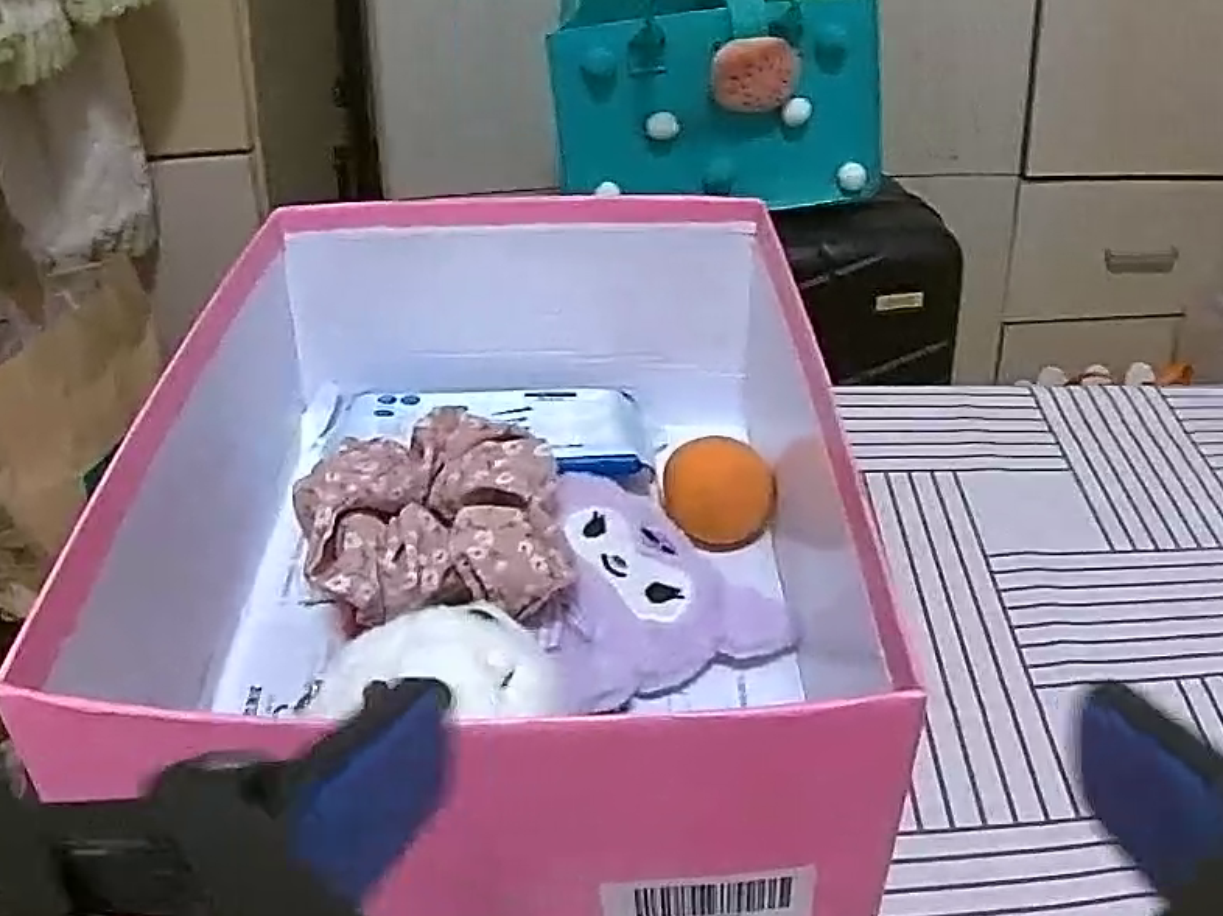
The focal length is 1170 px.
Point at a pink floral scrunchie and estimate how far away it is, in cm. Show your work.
Pixel: (425, 517)
Edge pixels: (298, 526), (560, 514)
Size in the image = √((560 - 298)² + (526 - 514)²) = 262 px
Actual size ≈ 7.9 cm
Distance = focal length · actual size / size in the image = 1170 · 7.9 / 262 = 35.3 cm
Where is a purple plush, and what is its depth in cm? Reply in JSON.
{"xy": [674, 594], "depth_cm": 37.4}
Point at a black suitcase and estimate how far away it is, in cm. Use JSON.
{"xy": [876, 291], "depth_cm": 108.1}
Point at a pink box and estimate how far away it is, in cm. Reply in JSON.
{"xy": [736, 773], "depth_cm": 23.5}
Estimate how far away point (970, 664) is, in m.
0.402
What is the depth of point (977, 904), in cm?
31.3
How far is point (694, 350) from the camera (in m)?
0.502
